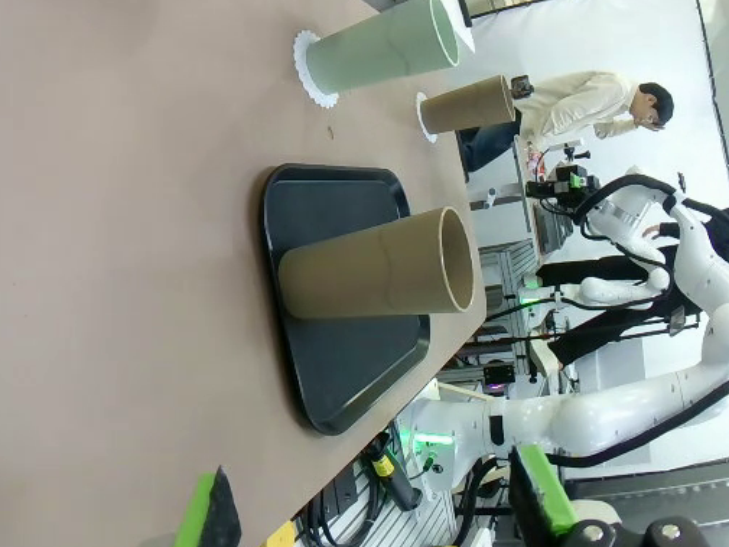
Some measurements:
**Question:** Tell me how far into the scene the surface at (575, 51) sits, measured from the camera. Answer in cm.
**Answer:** 278.4

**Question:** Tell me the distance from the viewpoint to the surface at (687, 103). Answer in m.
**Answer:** 2.647

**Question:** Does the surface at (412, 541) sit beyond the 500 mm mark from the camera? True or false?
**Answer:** true

